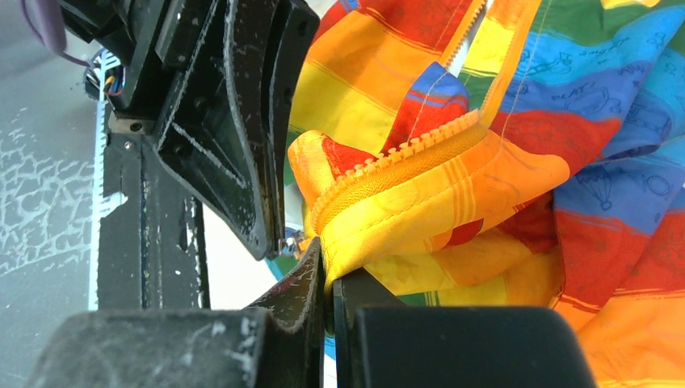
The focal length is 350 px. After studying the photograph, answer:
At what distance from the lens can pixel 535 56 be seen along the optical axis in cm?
24.4

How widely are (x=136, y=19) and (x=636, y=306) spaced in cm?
34.5

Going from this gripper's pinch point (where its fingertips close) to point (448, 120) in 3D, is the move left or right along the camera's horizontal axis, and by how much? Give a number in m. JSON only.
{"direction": "right", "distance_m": 0.037}

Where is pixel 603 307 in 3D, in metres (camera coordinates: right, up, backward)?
(0.180, -0.077, -0.238)

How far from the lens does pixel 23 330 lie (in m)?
0.359

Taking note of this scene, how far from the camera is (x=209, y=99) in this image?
0.558ft

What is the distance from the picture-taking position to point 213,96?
170 millimetres

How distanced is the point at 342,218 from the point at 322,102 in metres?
0.238

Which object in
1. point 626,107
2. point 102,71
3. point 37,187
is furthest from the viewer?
point 102,71

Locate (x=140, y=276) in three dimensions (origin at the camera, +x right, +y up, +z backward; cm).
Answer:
(-20.3, -7.9, -34.6)

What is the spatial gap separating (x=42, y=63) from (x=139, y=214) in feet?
1.067

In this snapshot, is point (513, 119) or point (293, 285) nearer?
point (293, 285)

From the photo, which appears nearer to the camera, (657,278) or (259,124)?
(259,124)

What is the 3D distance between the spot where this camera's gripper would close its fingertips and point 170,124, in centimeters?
10.0

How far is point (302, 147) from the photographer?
0.118 metres

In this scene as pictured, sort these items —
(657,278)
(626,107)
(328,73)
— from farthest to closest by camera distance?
(328,73), (657,278), (626,107)

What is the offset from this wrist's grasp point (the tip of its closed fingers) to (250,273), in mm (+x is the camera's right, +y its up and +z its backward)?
(-82, -51, -175)

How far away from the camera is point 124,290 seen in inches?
13.58

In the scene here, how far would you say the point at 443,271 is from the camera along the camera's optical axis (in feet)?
0.786

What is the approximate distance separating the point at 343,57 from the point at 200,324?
1.005 ft

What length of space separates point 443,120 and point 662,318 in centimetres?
24.4

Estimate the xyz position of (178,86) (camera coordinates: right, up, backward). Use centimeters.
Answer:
(-7.6, 5.1, -16.1)

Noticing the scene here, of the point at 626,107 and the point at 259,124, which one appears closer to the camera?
the point at 259,124

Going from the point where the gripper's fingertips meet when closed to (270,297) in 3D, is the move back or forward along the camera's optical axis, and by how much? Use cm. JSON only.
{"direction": "back", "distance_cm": 6.5}

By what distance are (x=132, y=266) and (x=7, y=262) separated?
0.568ft

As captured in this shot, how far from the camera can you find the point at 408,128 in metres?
0.114

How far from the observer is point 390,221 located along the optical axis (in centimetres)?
9.4
